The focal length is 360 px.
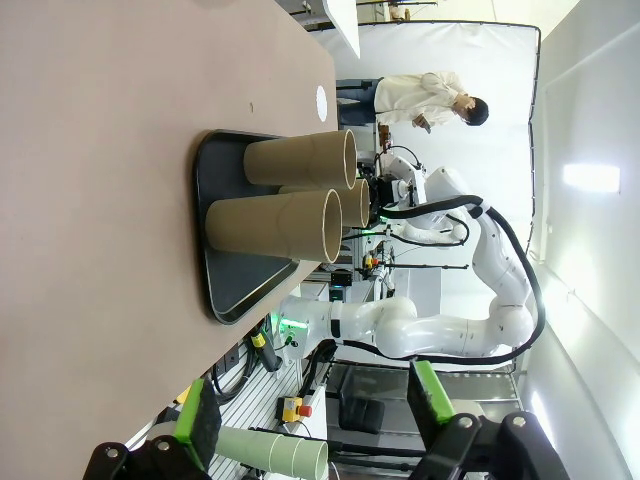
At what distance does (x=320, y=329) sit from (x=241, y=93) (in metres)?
0.689

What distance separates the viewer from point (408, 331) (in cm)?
96.2

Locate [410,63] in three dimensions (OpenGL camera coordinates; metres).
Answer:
(0.849, 1.622, -2.841)

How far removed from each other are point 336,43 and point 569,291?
10.072ft

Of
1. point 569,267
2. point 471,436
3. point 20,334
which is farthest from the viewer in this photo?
point 569,267

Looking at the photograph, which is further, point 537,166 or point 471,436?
point 537,166

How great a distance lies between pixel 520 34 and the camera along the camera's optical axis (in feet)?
8.165

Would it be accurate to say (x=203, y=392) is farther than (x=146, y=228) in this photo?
No

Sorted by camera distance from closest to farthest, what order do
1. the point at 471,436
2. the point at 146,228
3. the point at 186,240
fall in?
the point at 471,436
the point at 146,228
the point at 186,240

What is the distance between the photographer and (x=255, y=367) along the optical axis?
3.031 feet

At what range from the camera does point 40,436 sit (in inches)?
7.83

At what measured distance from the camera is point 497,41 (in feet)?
8.457

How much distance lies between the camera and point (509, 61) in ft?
8.606

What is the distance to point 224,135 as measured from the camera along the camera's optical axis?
0.459m

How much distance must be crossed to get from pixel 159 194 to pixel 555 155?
3.801 meters

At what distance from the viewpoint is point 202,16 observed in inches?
15.36

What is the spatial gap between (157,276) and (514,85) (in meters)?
3.405

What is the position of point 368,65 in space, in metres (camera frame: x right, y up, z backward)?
(0.484, 1.620, -2.928)

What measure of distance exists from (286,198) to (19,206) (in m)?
0.281

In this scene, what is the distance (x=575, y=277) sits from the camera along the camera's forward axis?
8.611 feet

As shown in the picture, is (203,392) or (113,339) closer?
(203,392)

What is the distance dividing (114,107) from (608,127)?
3159mm

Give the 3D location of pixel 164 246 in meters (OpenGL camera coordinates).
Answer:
(-0.163, 0.002, -0.373)
